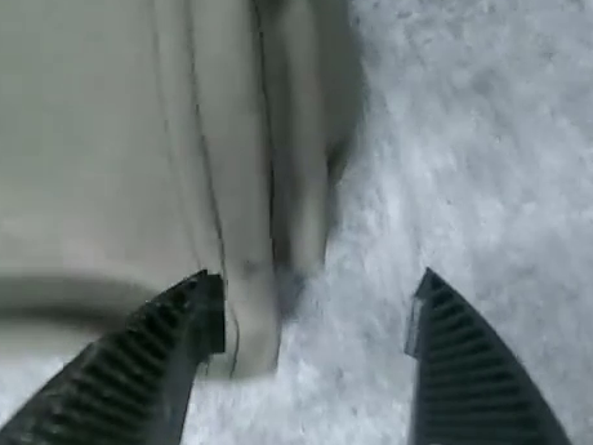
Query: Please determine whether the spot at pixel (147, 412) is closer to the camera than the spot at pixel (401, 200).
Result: Yes
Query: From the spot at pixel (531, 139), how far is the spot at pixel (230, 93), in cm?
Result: 7.3 cm
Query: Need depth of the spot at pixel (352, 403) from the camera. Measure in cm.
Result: 17.0 cm
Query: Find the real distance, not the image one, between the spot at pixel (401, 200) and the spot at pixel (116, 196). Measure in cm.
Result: 7.5 cm
